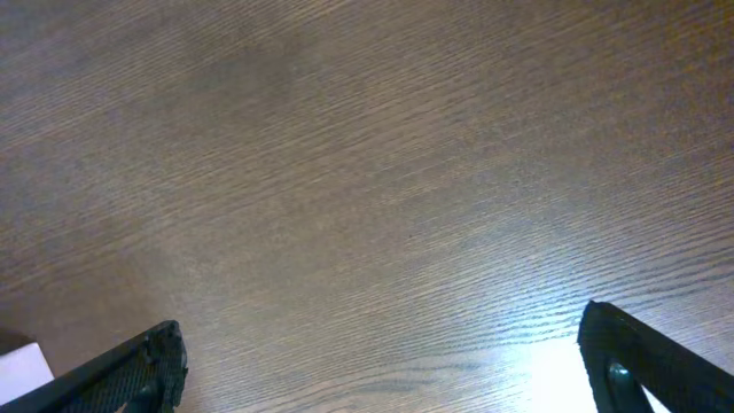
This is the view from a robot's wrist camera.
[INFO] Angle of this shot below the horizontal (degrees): 84°
